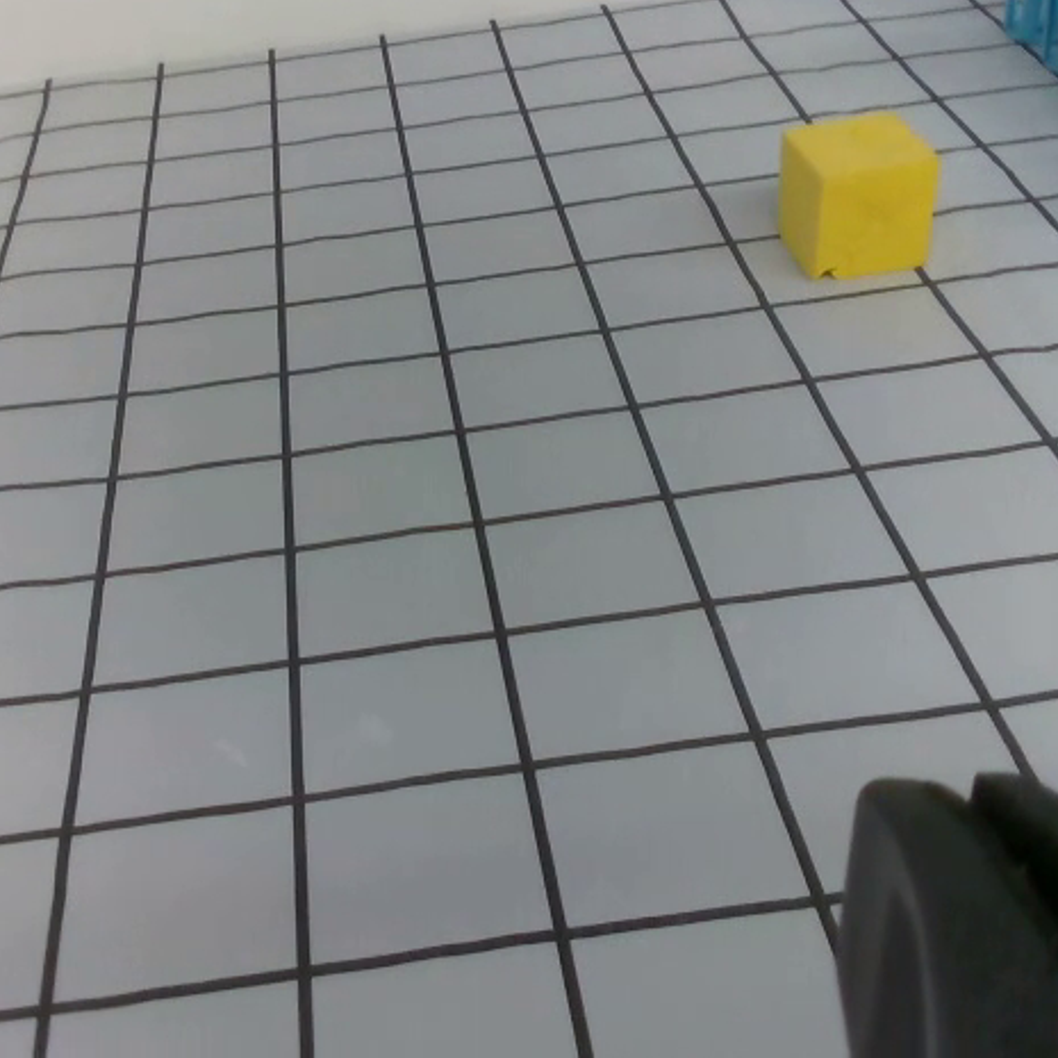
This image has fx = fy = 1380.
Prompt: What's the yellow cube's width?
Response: roughly 0.049 m

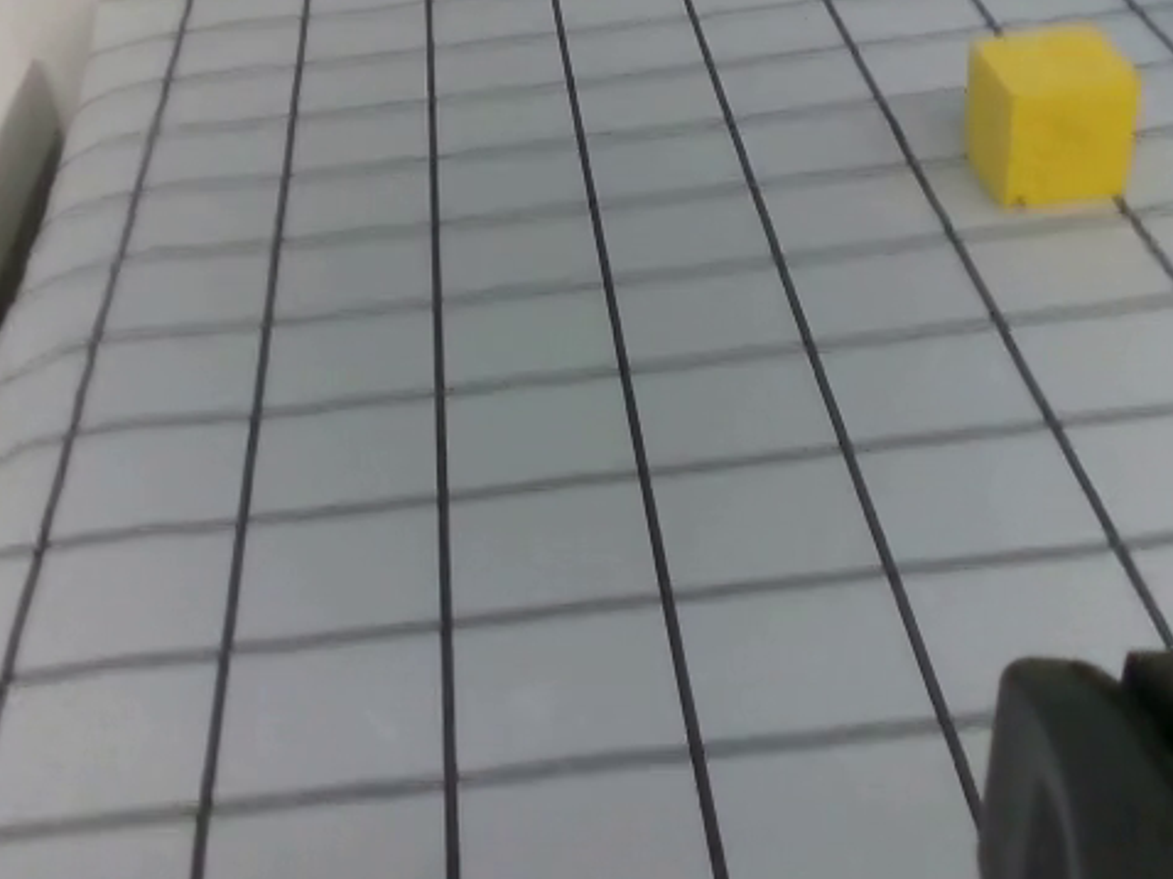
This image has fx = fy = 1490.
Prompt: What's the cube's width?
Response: roughly 0.050 m

